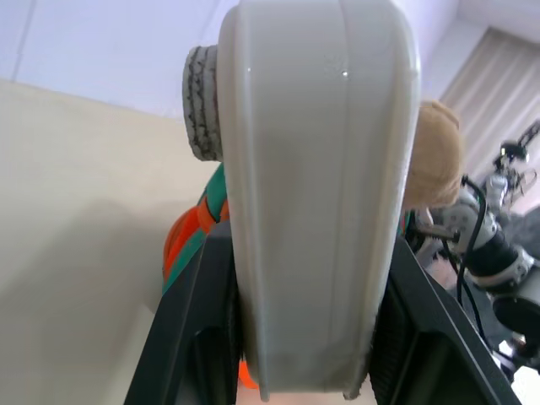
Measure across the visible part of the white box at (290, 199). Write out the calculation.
Physical span ≈ 3.0 cm
Edges: (229, 199), (401, 199)
Span in pixels = 401 − 229 = 172 px
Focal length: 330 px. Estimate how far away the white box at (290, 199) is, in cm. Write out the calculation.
Distance = focal length × physical span / span in pixels = 330 × 3.0 / 172 = 5.8 cm
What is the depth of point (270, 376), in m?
0.070
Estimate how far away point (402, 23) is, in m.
0.058
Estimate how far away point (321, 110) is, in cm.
5.6
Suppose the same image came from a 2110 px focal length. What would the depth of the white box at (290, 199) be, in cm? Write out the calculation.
Distance = focal length × physical span / span in pixels = 2110 × 3.0 / 172 = 36.8 cm
